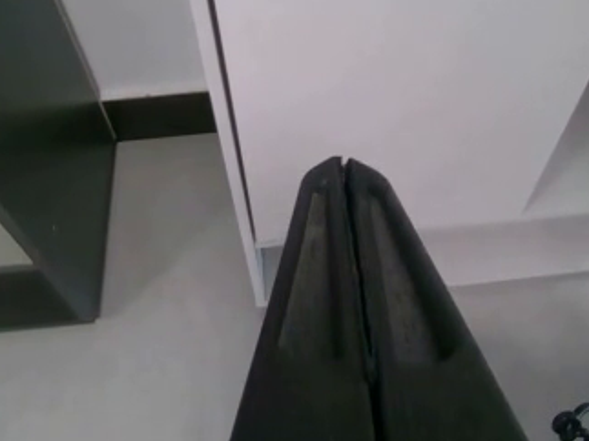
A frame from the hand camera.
From where the picture was taken, pixel x=555, y=387 is about 58.4 cm away.
From where the picture was taken, pixel x=553, y=172 is about 54.7 cm away.
The camera is separated from pixel x=310, y=33 by 34.1 cm.
